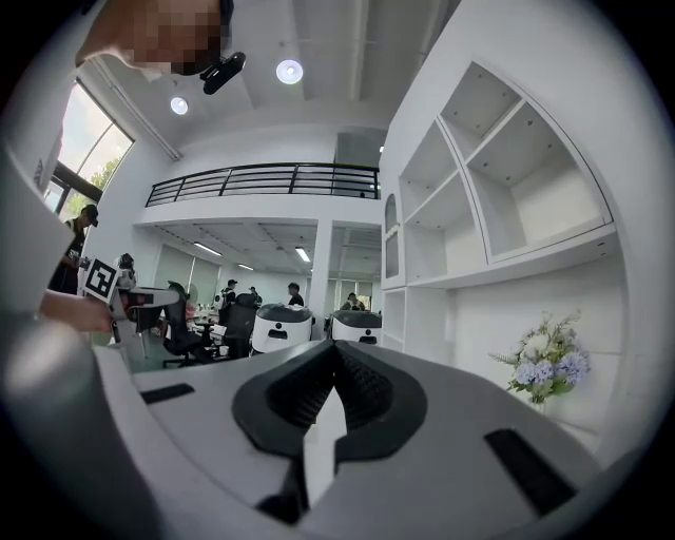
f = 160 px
**Question:** Find the real distance, not the image one, between the point at [446, 329] and the point at [313, 296].
**Answer:** About 1.62 m.

**Question:** How far away does the point at [225, 204] sit from the point where this was shot?
**Answer:** Roughly 2.38 m from the viewpoint.

**Question:** Using depth, how far is the point at [326, 150] from the point at [479, 319]?
**Answer:** Roughly 3.72 m.

**Question:** Depth reading at the point at [479, 319]?
**Answer:** Approximately 0.53 m.

**Question:** If I'm looking through this camera, how far away is the point at [313, 296]?
**Answer:** Looks like 2.08 m.

**Question:** what is distance of the point at [446, 329] to the camera
**Answer:** I'd estimate 0.74 m.

